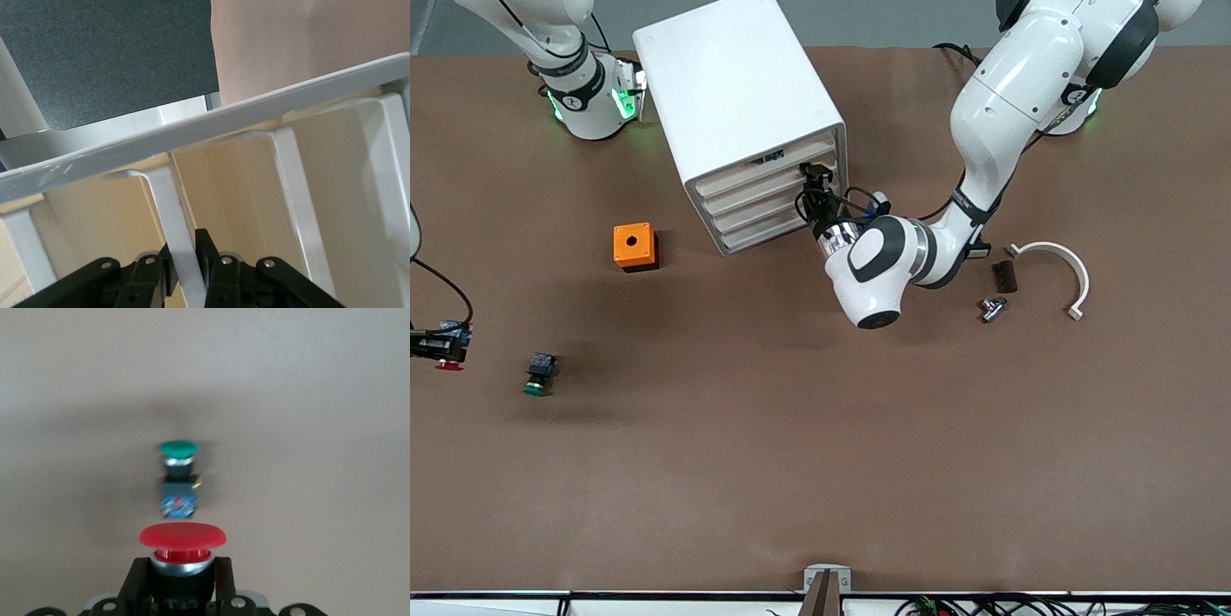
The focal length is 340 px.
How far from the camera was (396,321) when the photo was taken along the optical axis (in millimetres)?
338

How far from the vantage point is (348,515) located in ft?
1.287

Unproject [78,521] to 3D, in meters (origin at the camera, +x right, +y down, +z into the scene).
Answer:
(-0.146, 0.069, 0.398)

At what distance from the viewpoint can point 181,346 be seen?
1.142 feet

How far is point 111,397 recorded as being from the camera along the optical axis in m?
0.362

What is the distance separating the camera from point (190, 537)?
0.489 feet

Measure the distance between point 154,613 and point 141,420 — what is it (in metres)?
0.252

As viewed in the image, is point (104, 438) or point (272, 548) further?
point (272, 548)

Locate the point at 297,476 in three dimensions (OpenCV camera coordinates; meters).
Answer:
(0.103, 0.015, 0.381)

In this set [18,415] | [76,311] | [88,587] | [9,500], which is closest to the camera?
[76,311]

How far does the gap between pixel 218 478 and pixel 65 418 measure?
17.9 cm

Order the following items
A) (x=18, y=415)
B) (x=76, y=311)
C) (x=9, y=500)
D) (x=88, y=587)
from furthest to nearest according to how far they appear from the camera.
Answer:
(x=88, y=587)
(x=9, y=500)
(x=18, y=415)
(x=76, y=311)

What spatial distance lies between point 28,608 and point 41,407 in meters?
0.253

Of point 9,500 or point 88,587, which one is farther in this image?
point 88,587

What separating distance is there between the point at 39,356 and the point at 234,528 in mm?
282

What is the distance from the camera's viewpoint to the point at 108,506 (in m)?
0.393

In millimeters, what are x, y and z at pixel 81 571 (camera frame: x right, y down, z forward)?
(-147, 131, 414)

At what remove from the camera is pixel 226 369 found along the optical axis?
353 millimetres

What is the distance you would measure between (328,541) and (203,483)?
162 millimetres

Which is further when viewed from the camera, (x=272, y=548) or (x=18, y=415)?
(x=272, y=548)

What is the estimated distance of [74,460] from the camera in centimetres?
38.0

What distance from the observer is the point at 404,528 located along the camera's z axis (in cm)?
39.6

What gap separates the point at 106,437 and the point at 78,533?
121 mm
